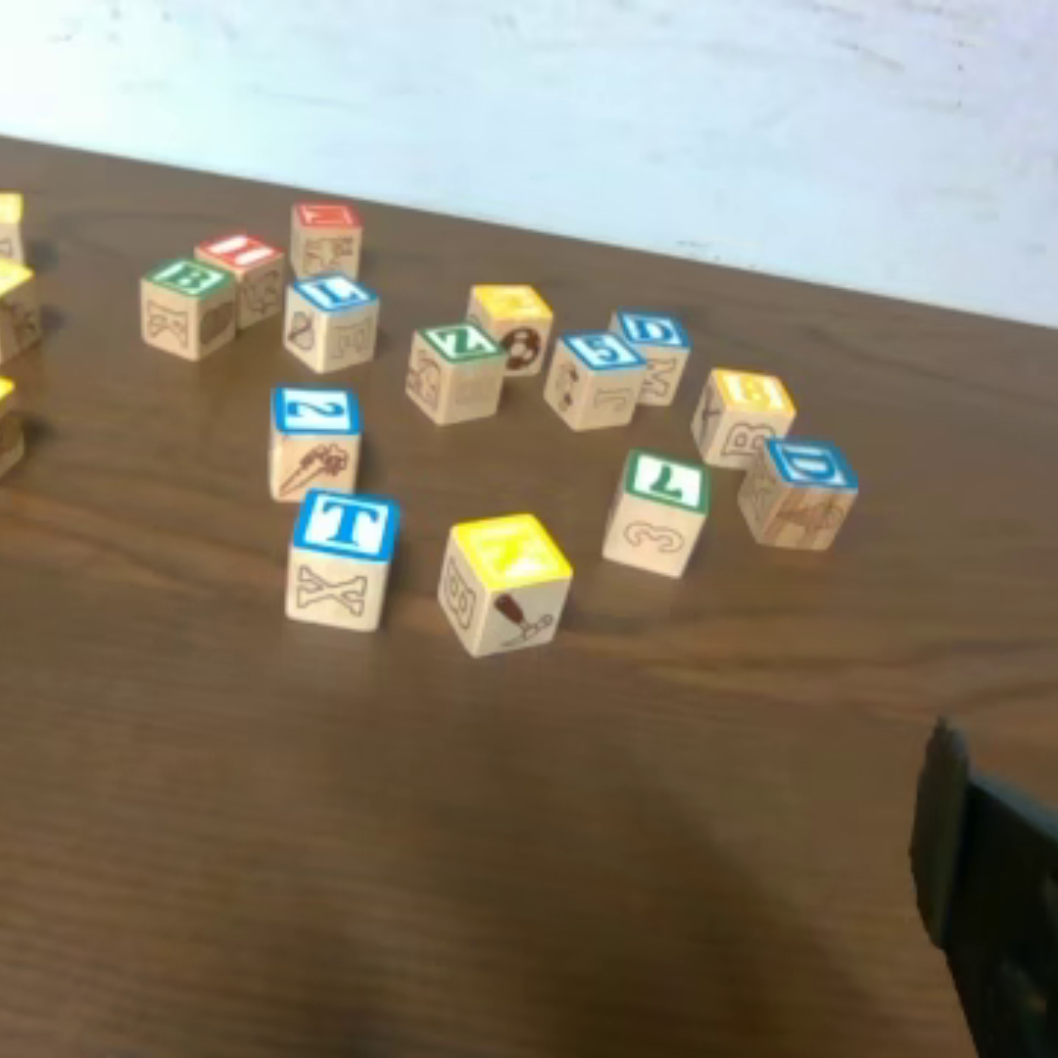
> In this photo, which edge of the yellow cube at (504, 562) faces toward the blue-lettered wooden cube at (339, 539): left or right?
left
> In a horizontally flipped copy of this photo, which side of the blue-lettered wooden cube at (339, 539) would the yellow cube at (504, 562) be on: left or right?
left
